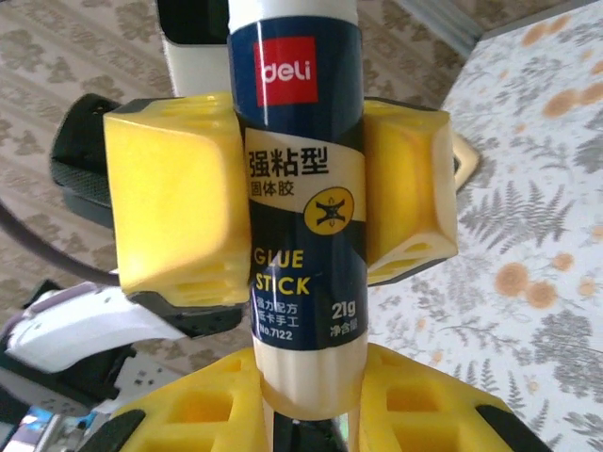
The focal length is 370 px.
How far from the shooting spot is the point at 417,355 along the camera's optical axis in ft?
1.600

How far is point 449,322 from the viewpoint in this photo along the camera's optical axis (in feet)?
1.521

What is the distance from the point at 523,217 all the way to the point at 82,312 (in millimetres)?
468

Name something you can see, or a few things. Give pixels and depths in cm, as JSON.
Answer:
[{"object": "dark-blue labelled glue stick", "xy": [297, 169], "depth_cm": 6.1}]

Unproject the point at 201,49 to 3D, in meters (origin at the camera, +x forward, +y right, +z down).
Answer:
(0.120, -0.034, -0.058)

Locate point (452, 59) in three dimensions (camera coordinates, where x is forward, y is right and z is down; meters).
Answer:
(0.786, 0.320, -0.358)

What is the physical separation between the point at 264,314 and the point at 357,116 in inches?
1.60

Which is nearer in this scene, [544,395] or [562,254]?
[544,395]

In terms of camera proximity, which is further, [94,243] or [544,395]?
[94,243]

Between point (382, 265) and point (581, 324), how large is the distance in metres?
0.354

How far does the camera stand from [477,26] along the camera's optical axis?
0.743m

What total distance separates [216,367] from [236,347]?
0.797 metres

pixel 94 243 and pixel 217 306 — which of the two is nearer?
pixel 217 306

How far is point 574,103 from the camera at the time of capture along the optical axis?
1.457 ft

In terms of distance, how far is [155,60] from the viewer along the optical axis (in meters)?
0.662

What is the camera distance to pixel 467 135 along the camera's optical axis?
23.87 inches

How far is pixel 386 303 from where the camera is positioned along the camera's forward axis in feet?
1.959

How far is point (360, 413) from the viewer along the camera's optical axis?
0.239 feet
